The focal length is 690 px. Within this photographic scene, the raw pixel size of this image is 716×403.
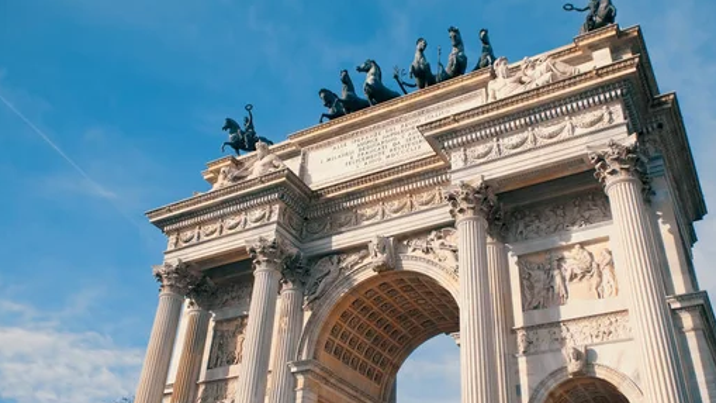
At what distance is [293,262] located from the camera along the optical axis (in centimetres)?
2292

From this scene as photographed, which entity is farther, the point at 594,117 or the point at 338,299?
the point at 338,299

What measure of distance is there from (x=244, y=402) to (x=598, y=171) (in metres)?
11.9

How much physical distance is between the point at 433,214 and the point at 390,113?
5414 millimetres

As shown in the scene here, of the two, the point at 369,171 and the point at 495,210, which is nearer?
the point at 495,210

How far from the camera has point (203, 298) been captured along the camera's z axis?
25.3 metres

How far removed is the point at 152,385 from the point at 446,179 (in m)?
11.5

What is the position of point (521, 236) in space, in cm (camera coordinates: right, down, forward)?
(482, 102, 2018)

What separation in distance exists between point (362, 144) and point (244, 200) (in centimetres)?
492

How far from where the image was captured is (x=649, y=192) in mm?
18306

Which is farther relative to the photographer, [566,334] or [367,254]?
[367,254]

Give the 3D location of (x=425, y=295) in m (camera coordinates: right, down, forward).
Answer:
(2.32, 3.21, 23.52)

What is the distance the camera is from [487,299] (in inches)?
712

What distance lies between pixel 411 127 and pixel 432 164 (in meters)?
3.25

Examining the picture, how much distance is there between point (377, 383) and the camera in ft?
84.2

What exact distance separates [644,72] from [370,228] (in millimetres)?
9615

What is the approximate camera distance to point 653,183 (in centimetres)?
1866

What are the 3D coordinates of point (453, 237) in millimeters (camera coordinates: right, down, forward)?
(2948, 1106, 21116)

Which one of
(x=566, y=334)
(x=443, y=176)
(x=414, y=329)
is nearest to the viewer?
(x=566, y=334)

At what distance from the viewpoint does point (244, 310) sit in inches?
972

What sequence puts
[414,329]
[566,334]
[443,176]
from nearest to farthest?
[566,334] < [443,176] < [414,329]

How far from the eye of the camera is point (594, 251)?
61.7 feet

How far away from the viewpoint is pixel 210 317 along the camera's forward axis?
2538 centimetres
